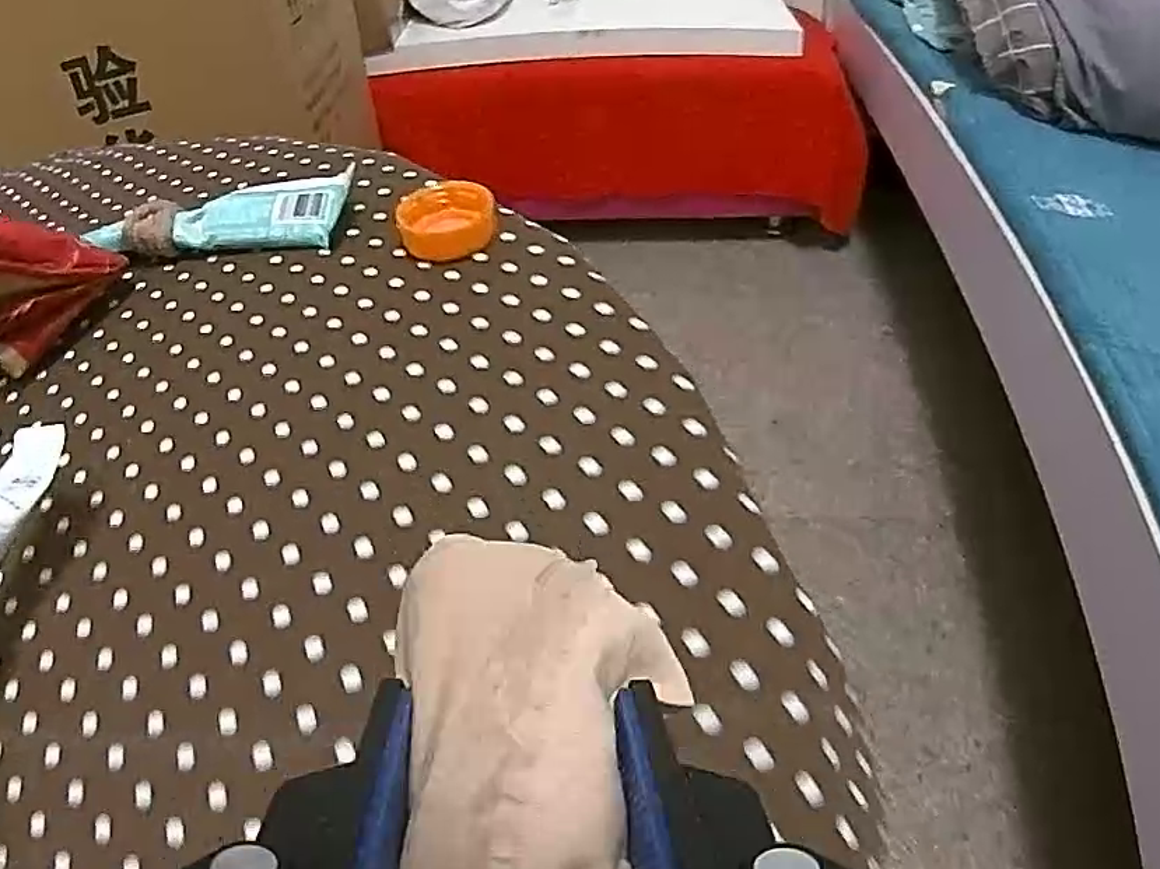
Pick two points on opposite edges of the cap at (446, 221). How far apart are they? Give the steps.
Actual size ≈ 3.1 cm
Opposite edges: (396, 231), (498, 211)
Size in the image = √((498 - 396)² + (231 - 211)²) = 104 px
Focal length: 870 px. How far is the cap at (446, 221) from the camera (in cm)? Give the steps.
Distance = focal length · actual size / size in the image = 870 · 3.1 / 104 = 25.9 cm
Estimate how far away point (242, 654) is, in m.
0.174
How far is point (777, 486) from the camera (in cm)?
107.3
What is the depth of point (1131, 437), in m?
0.549
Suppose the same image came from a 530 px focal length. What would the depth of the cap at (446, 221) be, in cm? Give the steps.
Distance = focal length · actual size / size in the image = 530 · 3.1 / 104 = 15.8 cm
